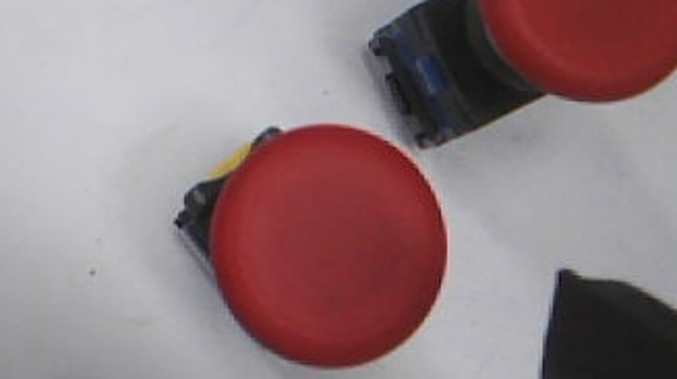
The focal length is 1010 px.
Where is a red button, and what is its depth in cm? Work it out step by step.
Location: (328, 226)
Edge pixels: (328, 127), (328, 365)
Span in pixels = 365 - 127 = 238 px
Real span: about 3.8 cm
Distance = focal length * real span / span in pixels = 1010 * 3.8 / 238 = 16.1 cm
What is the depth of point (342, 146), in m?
0.17
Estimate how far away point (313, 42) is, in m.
0.24
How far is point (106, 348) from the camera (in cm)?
22.9
